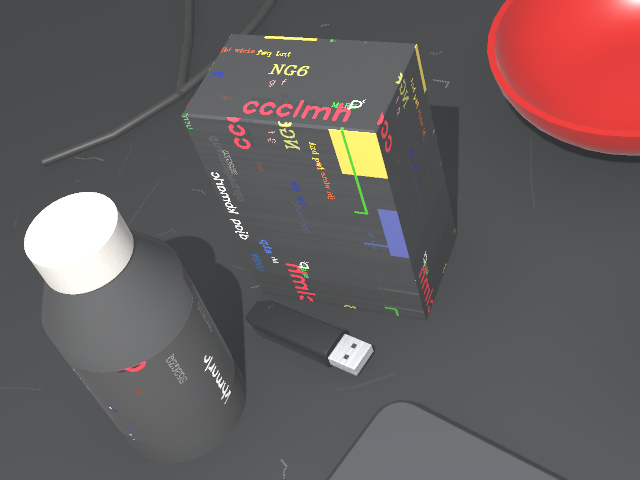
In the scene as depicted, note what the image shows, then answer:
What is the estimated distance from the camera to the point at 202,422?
349mm

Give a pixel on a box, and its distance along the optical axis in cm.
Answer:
[328,169], 32.4 cm

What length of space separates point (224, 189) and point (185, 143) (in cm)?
12.7

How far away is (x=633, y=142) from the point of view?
368 mm

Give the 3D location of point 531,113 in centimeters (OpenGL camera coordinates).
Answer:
(8.2, 4.9, -38.5)

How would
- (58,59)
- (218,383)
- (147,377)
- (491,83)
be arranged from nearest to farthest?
(147,377) < (218,383) < (491,83) < (58,59)

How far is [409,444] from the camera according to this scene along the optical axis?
1.097 ft

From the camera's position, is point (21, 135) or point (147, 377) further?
point (21, 135)

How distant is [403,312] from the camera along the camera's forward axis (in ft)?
1.233

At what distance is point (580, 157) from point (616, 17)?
7.9cm

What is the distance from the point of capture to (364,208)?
0.334 meters

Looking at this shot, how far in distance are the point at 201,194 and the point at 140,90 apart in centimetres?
9.1

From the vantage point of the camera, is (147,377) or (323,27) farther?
(323,27)

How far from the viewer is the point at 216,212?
43.9cm

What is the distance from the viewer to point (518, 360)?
0.355 metres

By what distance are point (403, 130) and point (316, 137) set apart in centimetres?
3.0

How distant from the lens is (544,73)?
43.6cm

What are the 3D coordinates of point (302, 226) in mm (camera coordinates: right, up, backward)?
(-6, 5, -355)
